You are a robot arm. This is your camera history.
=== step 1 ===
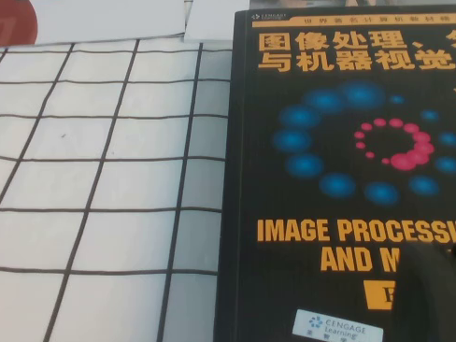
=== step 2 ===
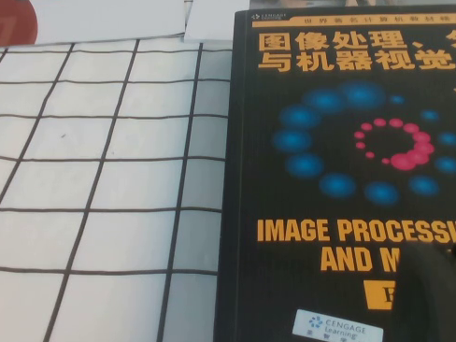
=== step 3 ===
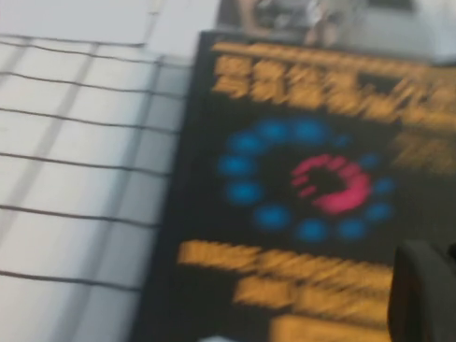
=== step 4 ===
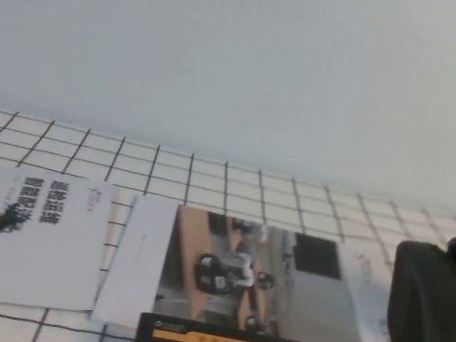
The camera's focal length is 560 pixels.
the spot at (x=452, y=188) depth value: 81.5 cm
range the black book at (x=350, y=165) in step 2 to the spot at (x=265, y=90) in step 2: 7.7 cm
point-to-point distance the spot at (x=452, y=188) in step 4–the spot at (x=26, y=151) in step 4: 58.3 cm
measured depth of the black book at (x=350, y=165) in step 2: 27.9 cm
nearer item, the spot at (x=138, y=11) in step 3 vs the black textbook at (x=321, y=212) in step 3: the black textbook at (x=321, y=212) in step 3
